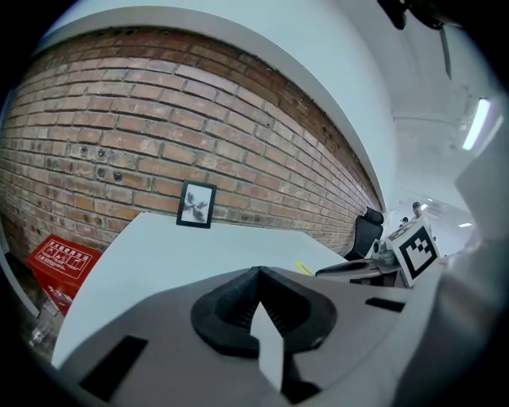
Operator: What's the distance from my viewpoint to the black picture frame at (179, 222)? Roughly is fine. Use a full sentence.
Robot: The picture puts the black picture frame at (179, 222) at a depth of 338 millimeters.
